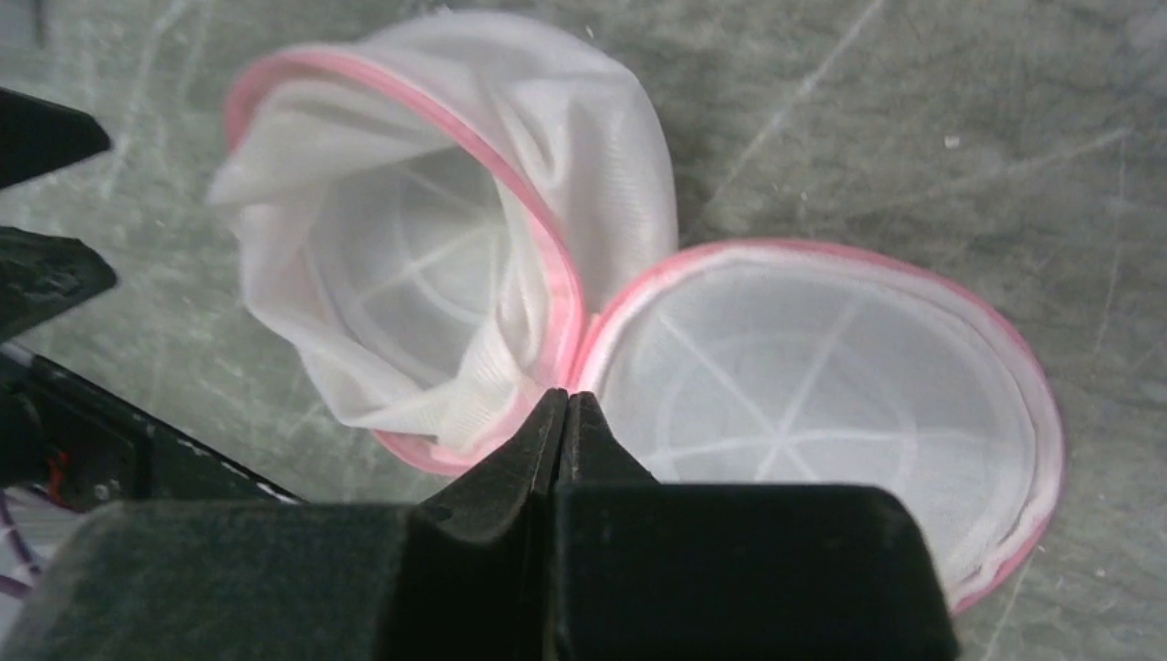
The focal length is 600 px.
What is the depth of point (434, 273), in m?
0.258
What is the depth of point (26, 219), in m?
0.370
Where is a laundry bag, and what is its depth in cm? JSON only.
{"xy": [443, 185], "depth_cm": 24.7}
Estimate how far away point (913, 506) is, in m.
0.204
